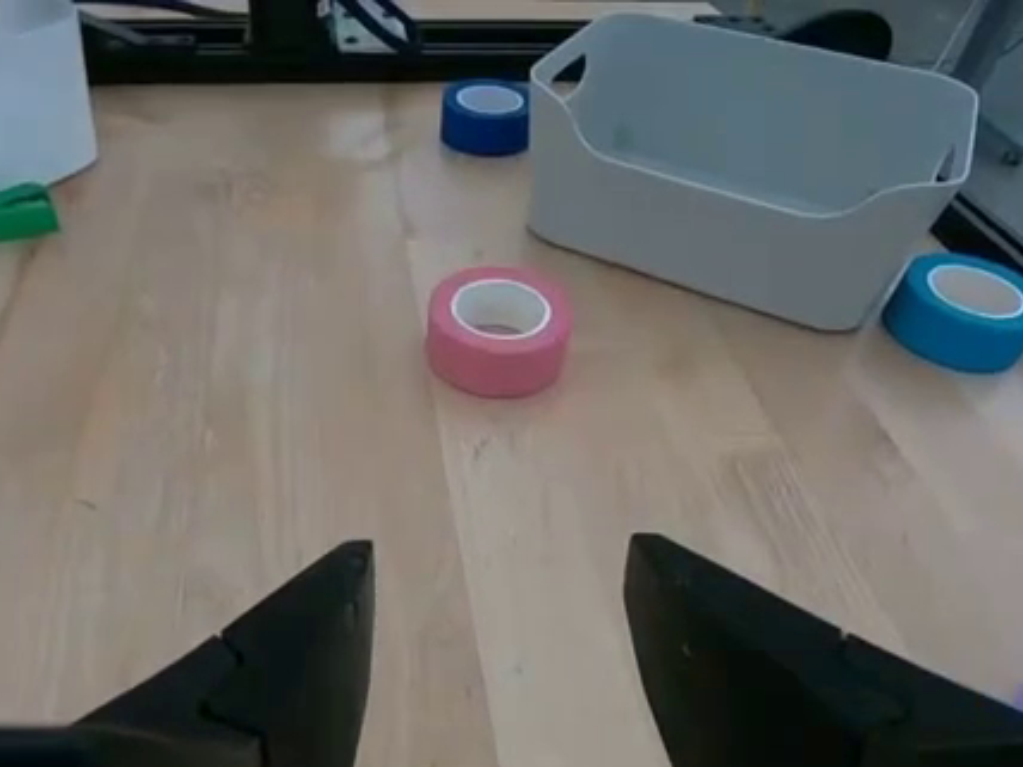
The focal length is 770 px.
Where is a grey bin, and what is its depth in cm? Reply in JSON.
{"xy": [768, 154], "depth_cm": 44.6}
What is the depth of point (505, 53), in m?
0.555
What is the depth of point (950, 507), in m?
0.295
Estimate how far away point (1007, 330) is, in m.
0.337
